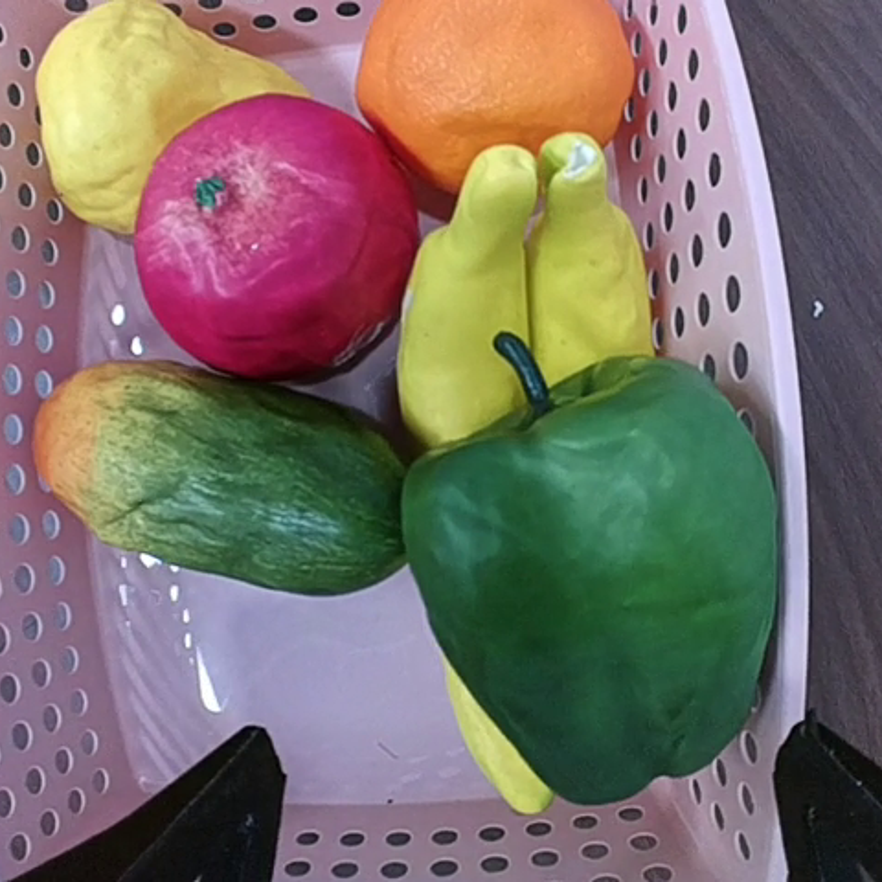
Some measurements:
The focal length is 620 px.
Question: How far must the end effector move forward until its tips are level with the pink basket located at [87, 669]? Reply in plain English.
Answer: Projected onto the approach axis, the distance from the fingertips to the pink basket located at [87, 669] comes to 2.2 inches.

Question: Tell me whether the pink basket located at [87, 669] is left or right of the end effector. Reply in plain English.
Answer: To center on the pink basket located at [87, 669], the arm must translate left.

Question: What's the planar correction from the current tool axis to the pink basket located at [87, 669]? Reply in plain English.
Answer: The alignment correction needed for the pink basket located at [87, 669] in the gripper frame is 5.7 inches left and 2.0 inches down.

